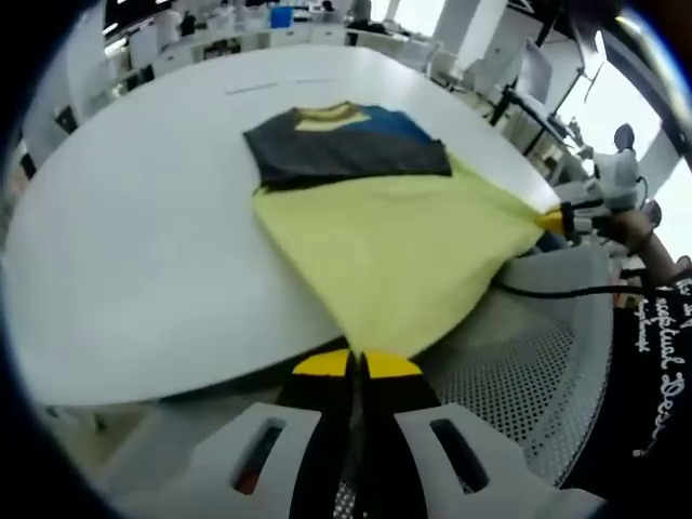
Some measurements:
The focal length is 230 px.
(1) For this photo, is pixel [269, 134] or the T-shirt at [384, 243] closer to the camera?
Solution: Between pixel [269, 134] and the T-shirt at [384, 243], the lens is nearest to the T-shirt at [384, 243].
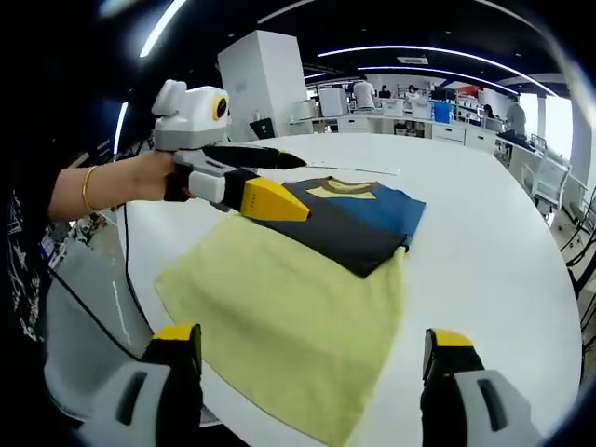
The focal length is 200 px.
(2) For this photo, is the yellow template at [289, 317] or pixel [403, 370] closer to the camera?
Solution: Between the yellow template at [289, 317] and pixel [403, 370], the lens is nearest to pixel [403, 370].
